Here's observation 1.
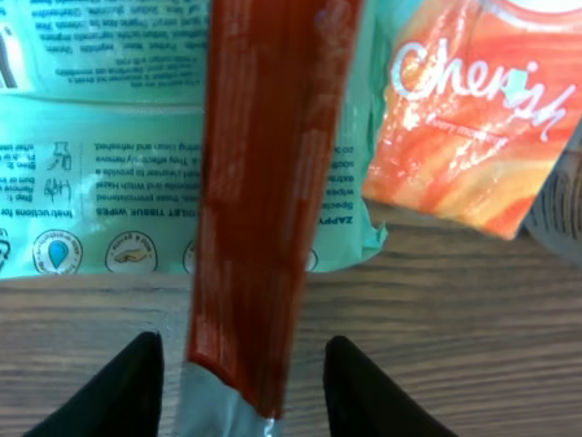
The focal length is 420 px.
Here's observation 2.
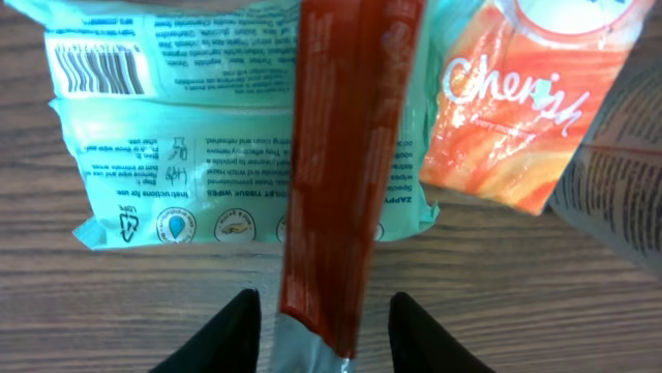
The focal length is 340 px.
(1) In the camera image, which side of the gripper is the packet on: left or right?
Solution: right
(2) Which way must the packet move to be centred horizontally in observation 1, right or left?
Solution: left
